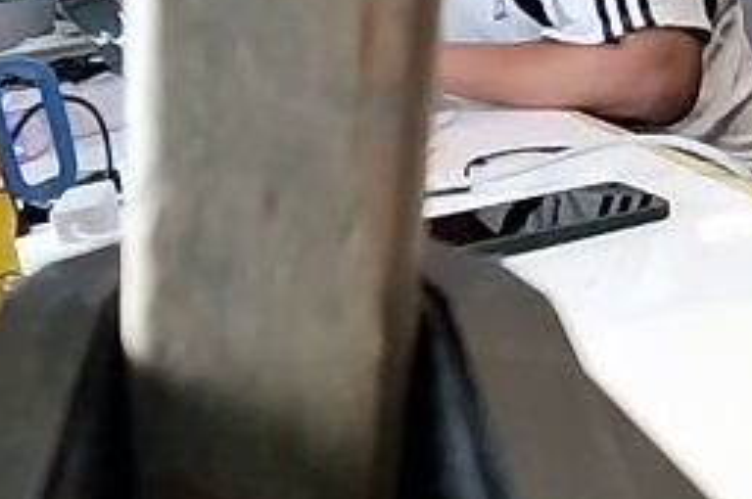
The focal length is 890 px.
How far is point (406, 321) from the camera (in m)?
0.069
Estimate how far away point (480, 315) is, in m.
0.072
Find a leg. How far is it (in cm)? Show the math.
Pixel: (277, 71)
Edges: (132, 185), (420, 193)
Span in pixels = sqrt((420 - 132)^2 + (193 - 185)^2) = 288 px
Actual span: about 2.2 cm
Depth = focal length * actual span / span in pixels = 890 * 2.2 / 288 = 6.8 cm
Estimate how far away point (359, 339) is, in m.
0.068
